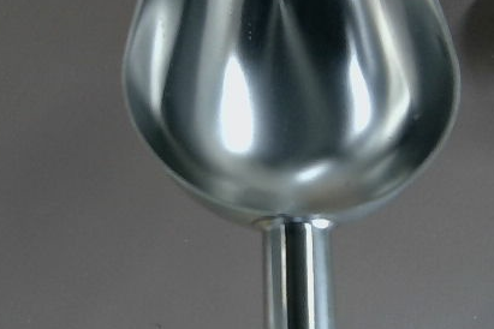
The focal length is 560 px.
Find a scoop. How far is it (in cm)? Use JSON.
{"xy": [290, 66], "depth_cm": 11.5}
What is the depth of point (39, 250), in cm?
40.6
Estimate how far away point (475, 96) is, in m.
0.424
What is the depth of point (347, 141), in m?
0.115
